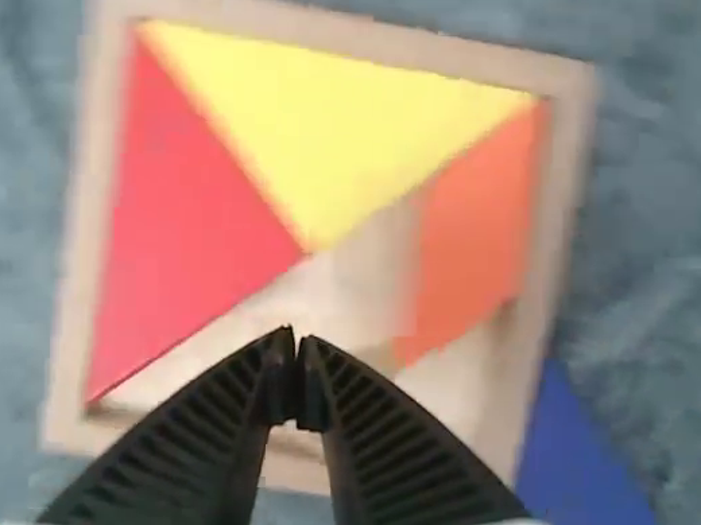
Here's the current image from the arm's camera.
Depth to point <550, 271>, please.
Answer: 15.9cm.
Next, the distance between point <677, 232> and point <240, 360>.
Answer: They're about 12.1cm apart.
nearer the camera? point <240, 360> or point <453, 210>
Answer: Point <240, 360> is in front.
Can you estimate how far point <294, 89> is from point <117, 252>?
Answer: Just about 5.9cm.
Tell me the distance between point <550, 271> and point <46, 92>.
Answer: It's about 13.5cm.
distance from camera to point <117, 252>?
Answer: Depth: 14.8cm.
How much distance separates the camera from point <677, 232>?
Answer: Estimated at 16.5cm.
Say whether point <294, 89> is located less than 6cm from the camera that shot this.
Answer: no
